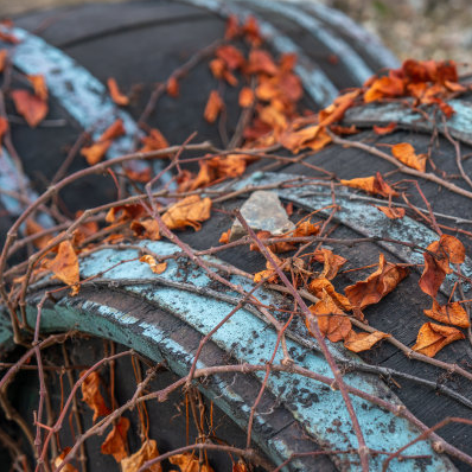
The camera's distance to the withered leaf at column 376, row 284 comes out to 78.6 cm.
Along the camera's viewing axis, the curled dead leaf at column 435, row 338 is 76.4 cm out.
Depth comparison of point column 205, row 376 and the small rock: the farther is the small rock.
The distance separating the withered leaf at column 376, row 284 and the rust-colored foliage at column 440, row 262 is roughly 5.9 cm.
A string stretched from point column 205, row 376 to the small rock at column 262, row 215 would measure 20.1 cm.
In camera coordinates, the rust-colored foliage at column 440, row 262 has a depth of 78.0 cm.
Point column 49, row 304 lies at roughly 87.8 cm from the camera.
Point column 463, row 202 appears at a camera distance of 87.4 cm.
